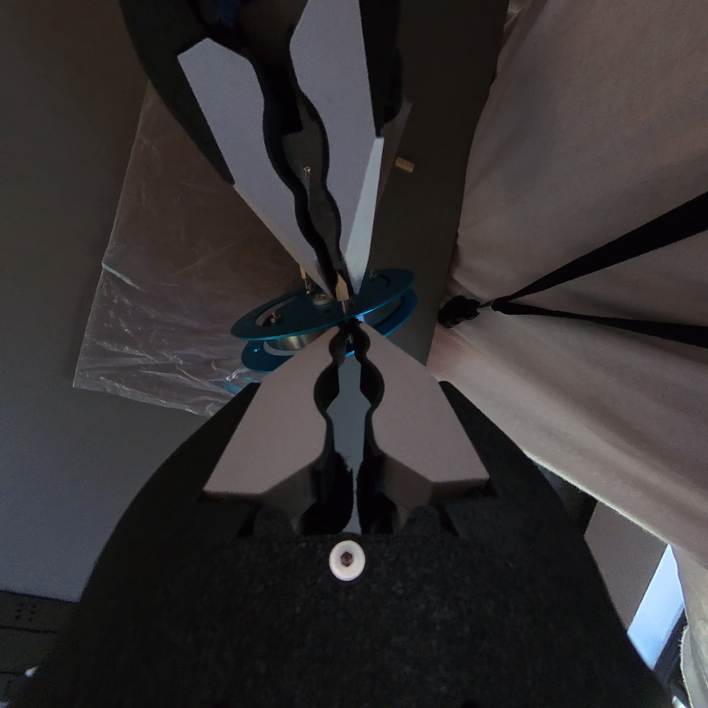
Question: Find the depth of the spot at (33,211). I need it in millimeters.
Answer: about 207 mm

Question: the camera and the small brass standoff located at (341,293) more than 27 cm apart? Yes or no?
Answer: no

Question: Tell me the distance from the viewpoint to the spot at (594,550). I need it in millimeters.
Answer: about 1297 mm

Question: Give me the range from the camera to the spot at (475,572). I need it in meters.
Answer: about 0.048 m

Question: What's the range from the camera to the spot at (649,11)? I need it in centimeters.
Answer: about 13.1 cm

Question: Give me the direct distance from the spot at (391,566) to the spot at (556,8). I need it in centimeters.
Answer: about 28.7 cm

